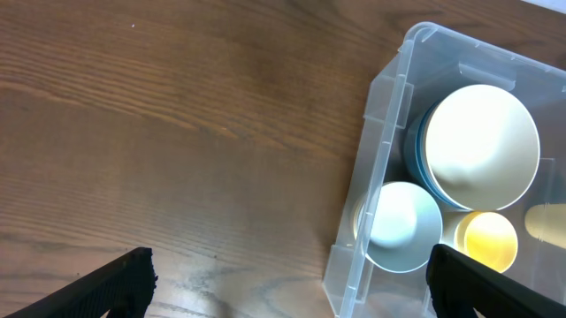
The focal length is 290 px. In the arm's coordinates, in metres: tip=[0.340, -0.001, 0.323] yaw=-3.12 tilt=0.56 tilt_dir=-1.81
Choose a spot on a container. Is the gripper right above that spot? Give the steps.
Container: pixel (443, 62)
Going straight down, the gripper lands at: (245, 200)
Error right in the picture ≈ 0.261 m
Error up in the picture ≈ 0.193 m
Picture right, in the arm's axes = (cos(yaw), sin(yaw)) = (cos(-3.12), sin(-3.12)) = (-1.000, -0.022)
Picture up, in the arm's axes = (-sin(yaw), cos(yaw)) = (0.022, -1.000)
Move = error right · picture right + error up · picture up = 0.261 · (-1.000, -0.022) + 0.193 · (0.022, -1.000) = (-0.257, -0.199) m
Target = tip + move = (0.340, -0.001) + (-0.257, -0.199) = (0.083, -0.200) m
Length of the move = √((-0.257)² + (-0.199)²) = 0.325 m
Lined up (within 0.02 m)? 0.325 ≥ 0.02, so no
